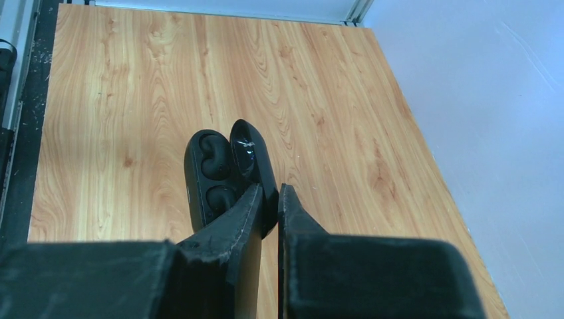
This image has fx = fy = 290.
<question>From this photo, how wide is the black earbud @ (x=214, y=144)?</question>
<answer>The black earbud @ (x=214, y=144) measures 1.2 cm across.</answer>
